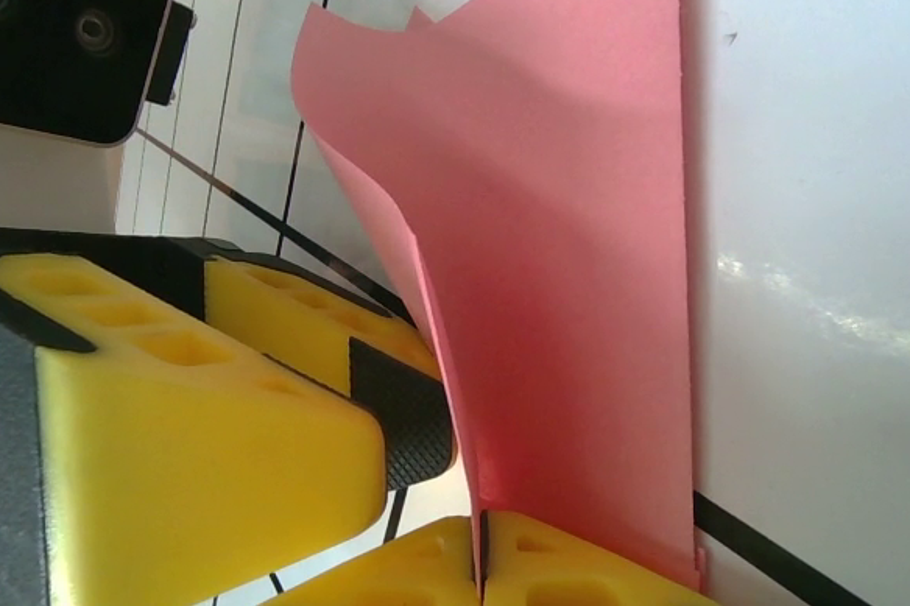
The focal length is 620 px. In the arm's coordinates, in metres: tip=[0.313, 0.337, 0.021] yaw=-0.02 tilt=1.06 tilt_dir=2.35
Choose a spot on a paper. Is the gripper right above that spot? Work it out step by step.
Paper: pixel (578, 256)
Where the gripper would land: (482, 550)
Error right in the picture: about 0.015 m
Error up in the picture: about 0.044 m
Picture right, in the arm's axes = (cos(yaw), sin(yaw)) = (cos(-0.02), sin(-0.02)) = (1.000, -0.020)
Picture up, in the arm's axes = (-sin(yaw), cos(yaw)) = (0.020, 1.000)
Move = error right * picture right + error up * picture up = 0.015 * (1.000, -0.020) + 0.044 * (0.020, 1.000) = (0.016, 0.044) m
New position = tip + move = (0.313, 0.337) + (0.016, 0.044) = (0.329, 0.381) m
Length of the move = sqrt(0.016^2 + 0.044^2) = 0.047 m
Lined up (within 0.02 m)? 0.047 >= 0.02, so no
